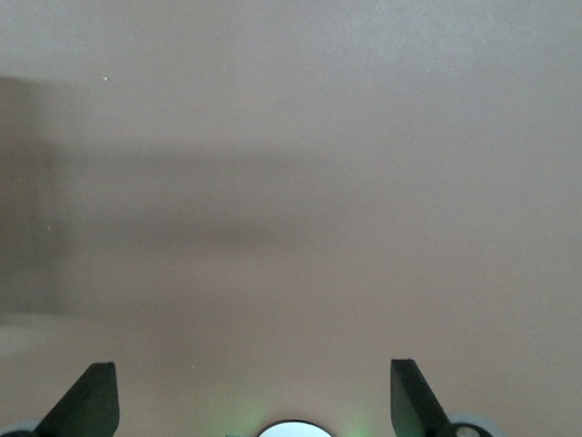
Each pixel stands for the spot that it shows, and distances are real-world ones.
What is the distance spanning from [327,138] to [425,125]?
126 mm

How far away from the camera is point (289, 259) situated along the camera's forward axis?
2.168ft

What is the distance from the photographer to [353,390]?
0.714 m

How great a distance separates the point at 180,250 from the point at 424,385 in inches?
22.60

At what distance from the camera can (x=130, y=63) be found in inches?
23.57

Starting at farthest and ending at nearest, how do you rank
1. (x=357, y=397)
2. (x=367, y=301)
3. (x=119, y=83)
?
(x=357, y=397)
(x=367, y=301)
(x=119, y=83)

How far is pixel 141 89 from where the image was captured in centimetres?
60.8

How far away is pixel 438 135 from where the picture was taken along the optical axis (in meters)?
0.592

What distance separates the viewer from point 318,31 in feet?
1.861

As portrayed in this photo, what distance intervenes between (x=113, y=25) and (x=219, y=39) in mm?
140

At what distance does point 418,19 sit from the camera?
55.4cm

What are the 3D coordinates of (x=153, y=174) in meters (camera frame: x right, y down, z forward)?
(-0.192, -0.061, 0.641)

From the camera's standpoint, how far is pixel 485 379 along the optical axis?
688 millimetres

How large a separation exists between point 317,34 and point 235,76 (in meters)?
0.116

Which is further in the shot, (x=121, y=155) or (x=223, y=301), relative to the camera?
(x=223, y=301)

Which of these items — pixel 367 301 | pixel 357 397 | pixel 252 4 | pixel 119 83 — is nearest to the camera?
pixel 252 4

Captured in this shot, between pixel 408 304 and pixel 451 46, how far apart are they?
349 millimetres

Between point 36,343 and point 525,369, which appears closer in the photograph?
point 525,369

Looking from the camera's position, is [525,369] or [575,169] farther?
[525,369]

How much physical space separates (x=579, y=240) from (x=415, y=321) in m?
0.240

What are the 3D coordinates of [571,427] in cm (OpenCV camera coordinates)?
(41.4, 30.9, 69.9)

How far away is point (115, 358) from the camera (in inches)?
29.02

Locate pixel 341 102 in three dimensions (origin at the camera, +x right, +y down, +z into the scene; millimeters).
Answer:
(64, -149, 591)
